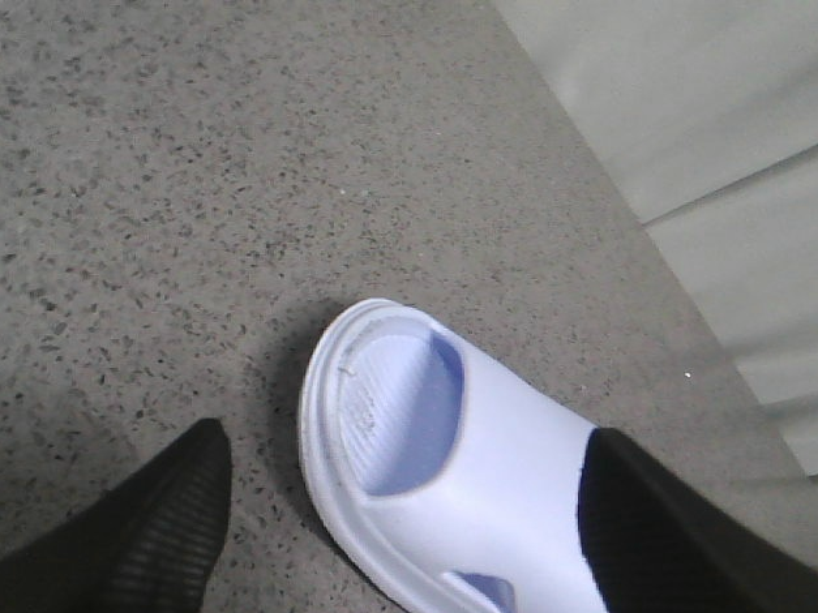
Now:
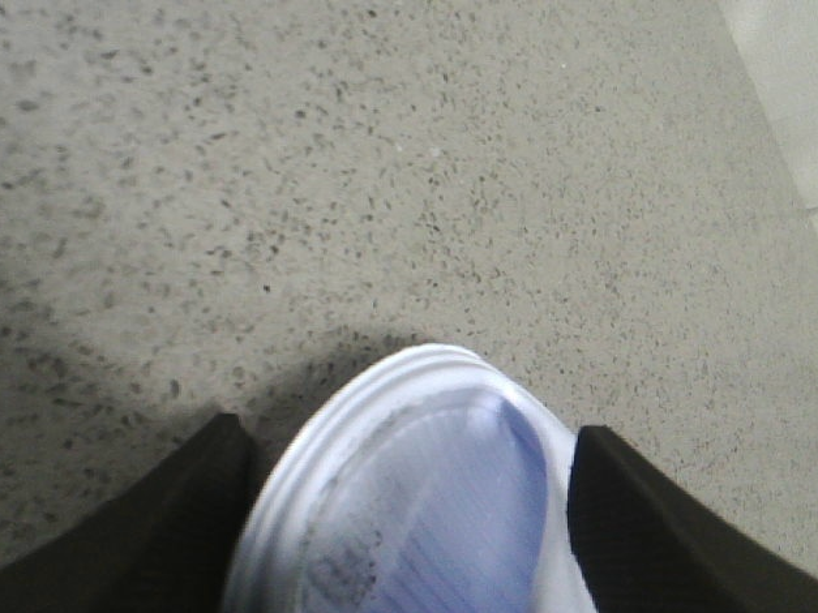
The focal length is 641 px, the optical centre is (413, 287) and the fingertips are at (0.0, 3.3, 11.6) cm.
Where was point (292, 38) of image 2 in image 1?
[271, 131]
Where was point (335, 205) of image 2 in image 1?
[311, 226]
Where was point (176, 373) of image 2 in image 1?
[243, 321]
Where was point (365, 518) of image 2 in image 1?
[362, 391]
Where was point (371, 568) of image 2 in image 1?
[371, 416]
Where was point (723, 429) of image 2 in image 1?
[595, 379]
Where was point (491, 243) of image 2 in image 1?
[409, 249]
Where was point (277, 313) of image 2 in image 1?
[290, 289]
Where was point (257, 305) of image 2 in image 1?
[278, 285]
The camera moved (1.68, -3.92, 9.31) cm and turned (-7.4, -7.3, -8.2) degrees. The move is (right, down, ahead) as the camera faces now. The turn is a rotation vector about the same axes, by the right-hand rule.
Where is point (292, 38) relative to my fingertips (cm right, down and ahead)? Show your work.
Same point in image 1: (271, 131)
Lens distortion: small
Corrected for the turn = (271, 131) rotated by (7.4, 7.3, 8.2) degrees = (381, 30)
Shift in x = 381 - 292 = 89 px
Pixels from centre = 381 - 413 = -32 px
Depth = (focal length × move right - pixels from centre × move ahead) / shift = (641 × 1.68 - (-32) × 9.31) / 89 = (1076.88 - (-297.92)) / 89 = 1374.8 / 89 = 15.4 cm
Right of the camera = (x - centre x) × depth / focal length = (292 - 413) × 15.4 / 641 = -2.9 cm
Down from the camera = (y - centre y) × depth / focal length = (38 - 287) × 15.4 / 641 = -6.0 cm
From the fingertips = (right, down, depth) - fingertips = (-2.9, -6.0, 15.4) - (0.0, 3.3, 11.6) = (-2.9, -9.3, 3.8) cm
Would the fingertips close on that exact spot? no
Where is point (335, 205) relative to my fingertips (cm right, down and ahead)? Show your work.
Same point in image 1: (311, 226)
Lens distortion: small
Corrected for the turn = (311, 226) rotated by (7.4, 7.3, 8.2) degrees = (408, 134)
Shift in x = 408 - 335 = 73 px
Pixels from centre = 408 - 413 = -5 px
Depth = (focal length × move right - pixels from centre × move ahead) / shift = (641 × 1.68 - (-5) × 9.31) / 73 = (1076.88 - (-46.55)) / 73 = 1123.43 / 73 = 15.4 cm
Right of the camera = (x - centre x) × depth / focal length = (335 - 413) × 15.4 / 641 = -1.9 cm
Down from the camera = (y - centre y) × depth / focal length = (205 - 287) × 15.4 / 641 = -2.0 cm
From the fingertips = (right, down, depth) - fingertips = (-1.9, -2.0, 15.4) - (0.0, 3.3, 11.6) = (-1.9, -5.3, 3.8) cm
Would the fingertips close on that exact spot? no
